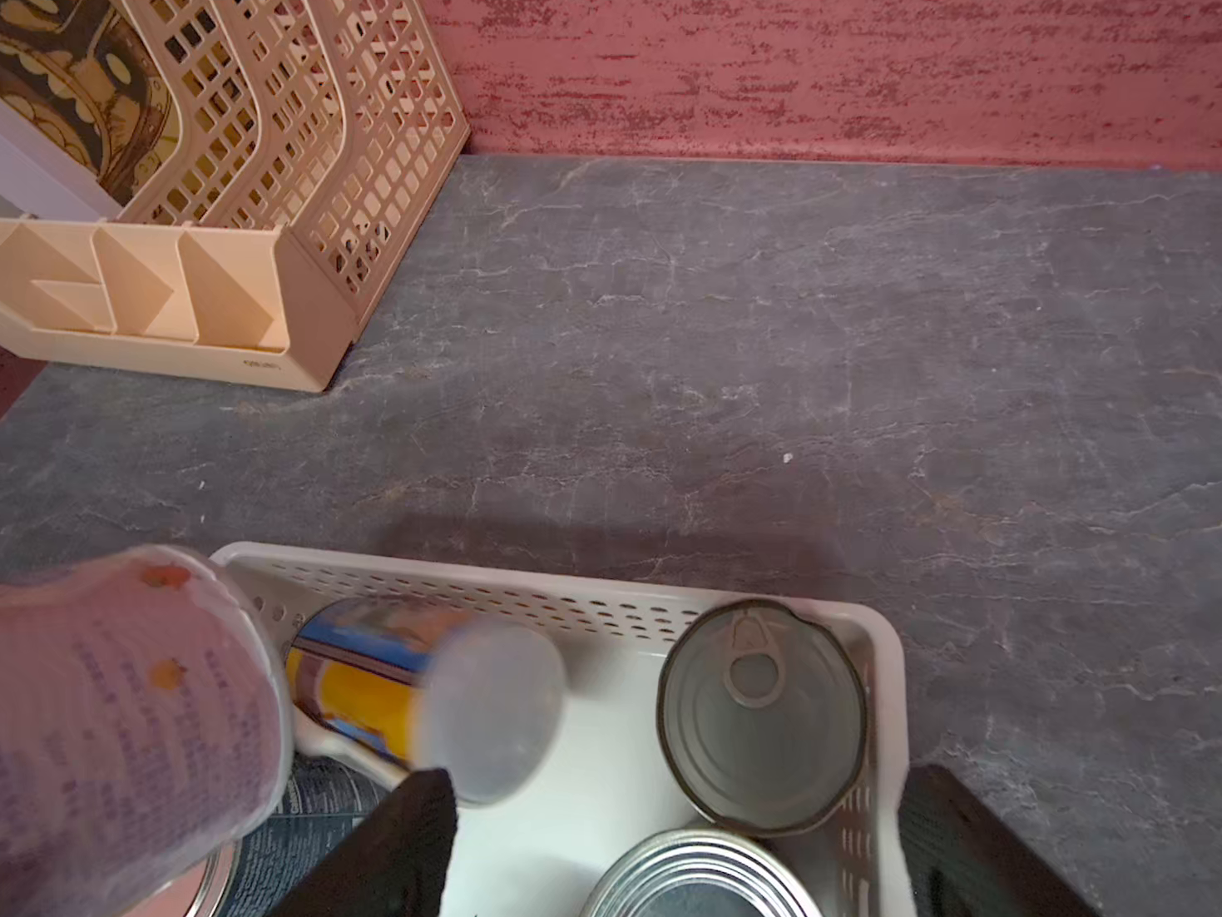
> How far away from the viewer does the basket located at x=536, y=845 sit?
about 28.3 cm
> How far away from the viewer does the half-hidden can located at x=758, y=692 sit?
about 20.1 cm
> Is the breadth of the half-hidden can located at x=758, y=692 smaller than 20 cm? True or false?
true
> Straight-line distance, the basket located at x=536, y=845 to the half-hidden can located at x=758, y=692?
about 16.3 cm
